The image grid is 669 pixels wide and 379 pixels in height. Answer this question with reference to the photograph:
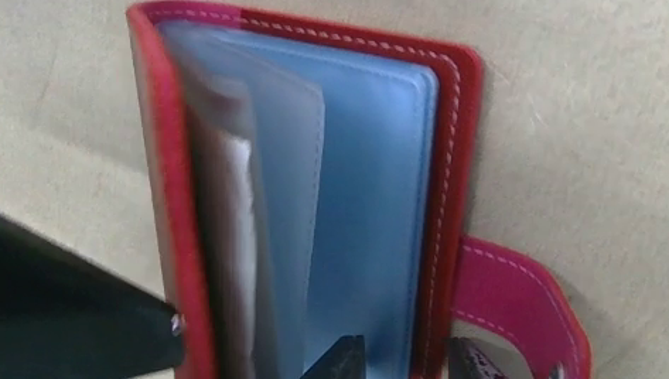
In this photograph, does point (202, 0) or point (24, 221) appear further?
point (24, 221)

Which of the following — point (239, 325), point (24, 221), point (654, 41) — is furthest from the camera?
point (24, 221)

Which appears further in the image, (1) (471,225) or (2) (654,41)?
(1) (471,225)

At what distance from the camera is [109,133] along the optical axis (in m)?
0.182

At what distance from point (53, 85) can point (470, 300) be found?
5.21 inches

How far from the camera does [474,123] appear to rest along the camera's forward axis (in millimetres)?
125

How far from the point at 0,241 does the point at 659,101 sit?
12.0cm

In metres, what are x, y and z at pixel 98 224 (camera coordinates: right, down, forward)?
(-0.071, 0.011, 0.198)

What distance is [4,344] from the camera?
117mm

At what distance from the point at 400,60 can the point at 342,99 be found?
14 mm

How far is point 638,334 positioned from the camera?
0.399 feet

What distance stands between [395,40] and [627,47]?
0.045 m

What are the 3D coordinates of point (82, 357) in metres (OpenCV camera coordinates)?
(-0.049, 0.033, 0.124)

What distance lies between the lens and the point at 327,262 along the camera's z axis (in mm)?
143

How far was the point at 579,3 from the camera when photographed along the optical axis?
0.362 ft

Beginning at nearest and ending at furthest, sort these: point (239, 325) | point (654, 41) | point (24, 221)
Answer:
point (654, 41) → point (239, 325) → point (24, 221)

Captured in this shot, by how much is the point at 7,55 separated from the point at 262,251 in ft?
0.365

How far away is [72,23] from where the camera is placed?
176 mm

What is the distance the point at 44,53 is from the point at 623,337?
16.9 centimetres

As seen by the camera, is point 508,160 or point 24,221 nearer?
point 508,160

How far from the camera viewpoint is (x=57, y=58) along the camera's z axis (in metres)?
0.183

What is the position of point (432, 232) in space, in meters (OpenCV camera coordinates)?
(0.022, 0.010, 0.135)

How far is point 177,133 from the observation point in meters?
0.129
